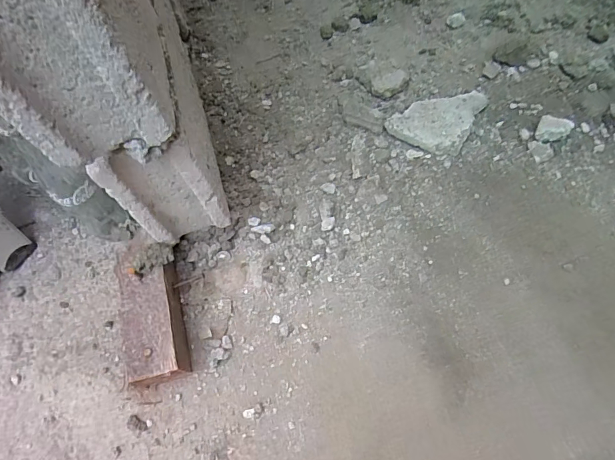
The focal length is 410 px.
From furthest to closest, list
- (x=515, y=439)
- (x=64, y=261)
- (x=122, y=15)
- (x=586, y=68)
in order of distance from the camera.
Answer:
(x=586, y=68)
(x=64, y=261)
(x=515, y=439)
(x=122, y=15)

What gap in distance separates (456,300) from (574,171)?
0.278 metres

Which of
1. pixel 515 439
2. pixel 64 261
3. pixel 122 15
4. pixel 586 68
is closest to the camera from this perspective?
pixel 122 15

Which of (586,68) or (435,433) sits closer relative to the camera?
(435,433)

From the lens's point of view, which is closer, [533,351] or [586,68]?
[533,351]

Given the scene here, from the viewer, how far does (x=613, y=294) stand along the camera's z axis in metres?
0.508

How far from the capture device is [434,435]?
1.497 feet

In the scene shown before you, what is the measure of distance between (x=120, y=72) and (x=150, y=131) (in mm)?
58

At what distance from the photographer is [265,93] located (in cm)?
70.3

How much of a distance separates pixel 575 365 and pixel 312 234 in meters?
0.353

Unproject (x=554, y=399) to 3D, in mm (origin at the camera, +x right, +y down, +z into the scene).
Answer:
(275, 189, 460)

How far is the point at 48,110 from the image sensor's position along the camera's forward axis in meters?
0.299

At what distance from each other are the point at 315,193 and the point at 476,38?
1.454 ft

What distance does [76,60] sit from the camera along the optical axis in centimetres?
27.7

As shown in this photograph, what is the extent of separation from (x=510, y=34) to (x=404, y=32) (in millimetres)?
190

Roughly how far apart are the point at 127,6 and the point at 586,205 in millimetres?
602

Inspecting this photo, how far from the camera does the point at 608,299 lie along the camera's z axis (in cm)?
50.6

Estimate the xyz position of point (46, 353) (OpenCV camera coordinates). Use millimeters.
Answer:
(-339, 161, 535)

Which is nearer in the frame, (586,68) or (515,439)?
(515,439)

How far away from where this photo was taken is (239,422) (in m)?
0.479

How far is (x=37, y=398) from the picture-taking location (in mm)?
508

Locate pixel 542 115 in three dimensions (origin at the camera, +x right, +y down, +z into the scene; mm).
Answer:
(371, -181, 654)

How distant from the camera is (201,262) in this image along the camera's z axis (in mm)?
568
